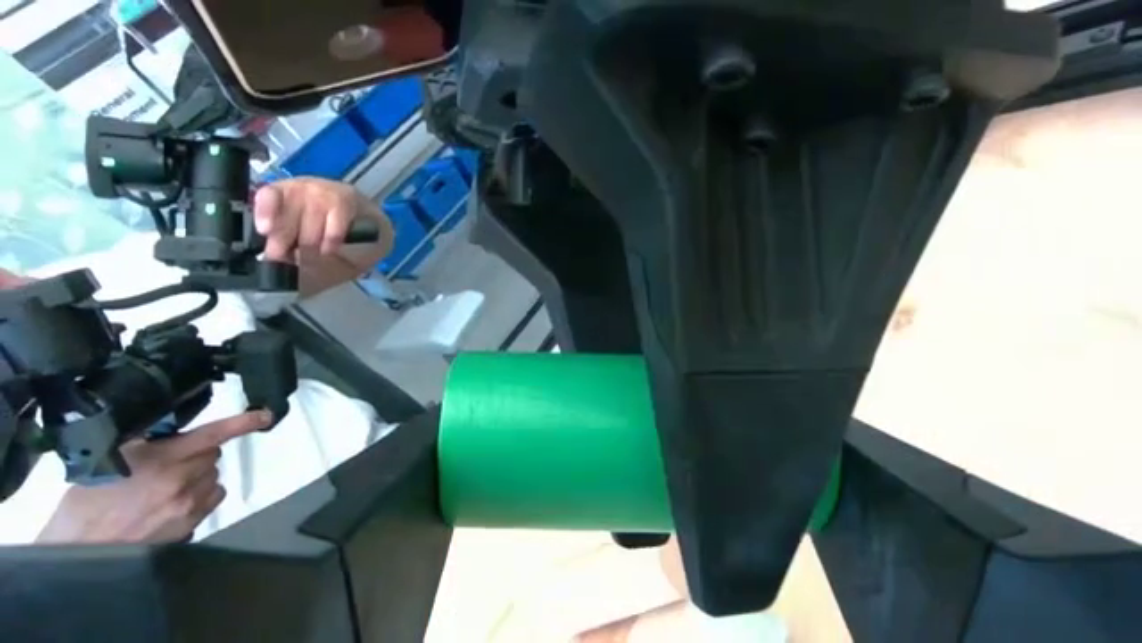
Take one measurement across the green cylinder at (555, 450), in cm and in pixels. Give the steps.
Real size ≈ 2.7 cm
Edges: (555, 354), (555, 527)
Size in the image = 527 − 354 = 173 px
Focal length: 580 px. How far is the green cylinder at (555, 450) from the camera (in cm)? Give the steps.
Distance = focal length × real size / size in the image = 580 × 2.7 / 173 = 9.1 cm
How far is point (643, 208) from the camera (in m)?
0.068
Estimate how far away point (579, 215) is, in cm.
12.7
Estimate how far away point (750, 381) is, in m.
0.072
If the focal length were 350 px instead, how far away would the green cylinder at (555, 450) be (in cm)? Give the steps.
Distance = focal length × real size / size in the image = 350 × 2.7 / 173 = 5.5 cm
